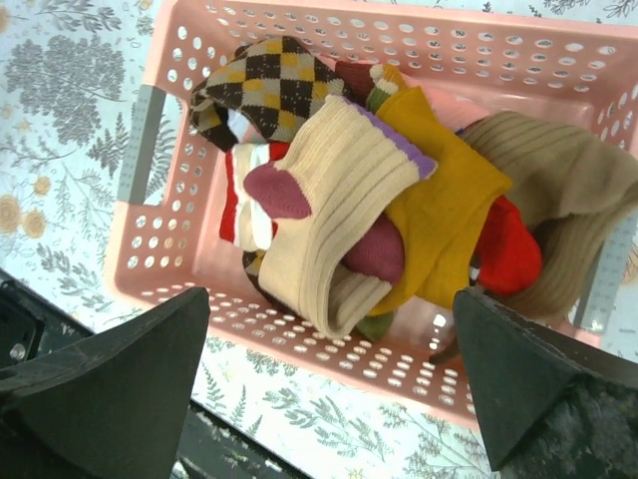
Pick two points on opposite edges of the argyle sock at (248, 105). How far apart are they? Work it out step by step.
True size ~ 10.3 cm
Edge pixels: (205, 137), (316, 57)
Size in pixels = sqrt((316 - 205)**2 + (137 - 57)**2) = 137 px
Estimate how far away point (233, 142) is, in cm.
34.4
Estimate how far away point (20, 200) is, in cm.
43.4
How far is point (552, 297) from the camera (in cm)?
23.3
